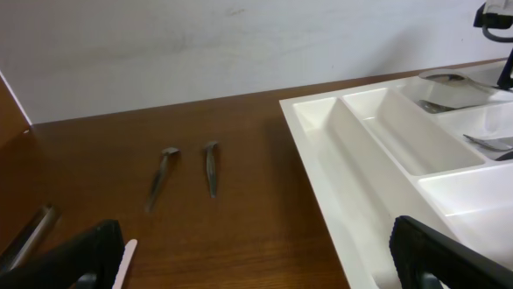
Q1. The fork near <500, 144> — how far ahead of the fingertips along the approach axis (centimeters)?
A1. 24.3 centimeters

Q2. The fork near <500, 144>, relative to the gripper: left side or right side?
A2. Right

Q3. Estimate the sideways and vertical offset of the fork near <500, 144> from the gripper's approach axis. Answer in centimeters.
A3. Right by 30.6 centimeters, then down by 9.9 centimeters

